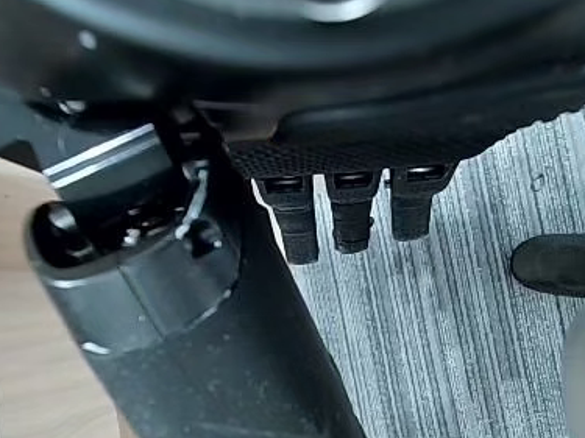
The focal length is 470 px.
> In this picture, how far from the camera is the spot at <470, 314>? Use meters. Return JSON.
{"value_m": 0.578}
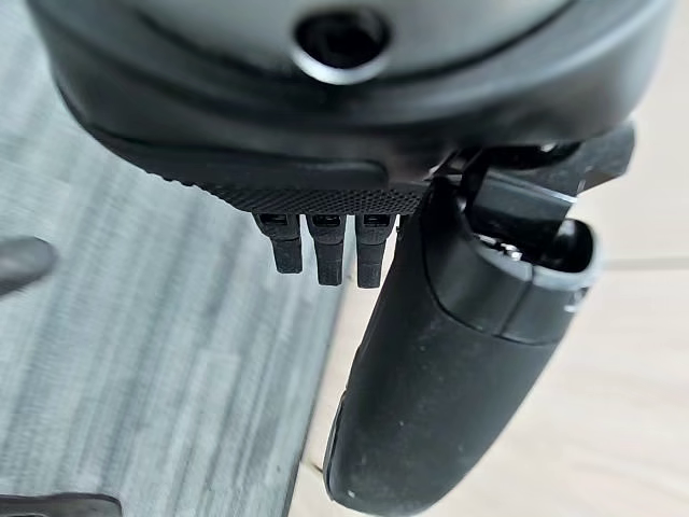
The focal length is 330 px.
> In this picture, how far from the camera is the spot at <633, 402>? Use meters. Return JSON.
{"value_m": 0.324}
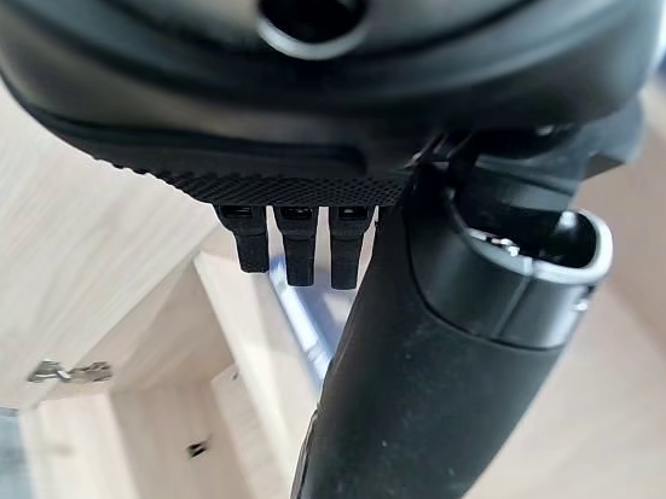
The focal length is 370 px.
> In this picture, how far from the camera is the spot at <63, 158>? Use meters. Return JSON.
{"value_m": 0.293}
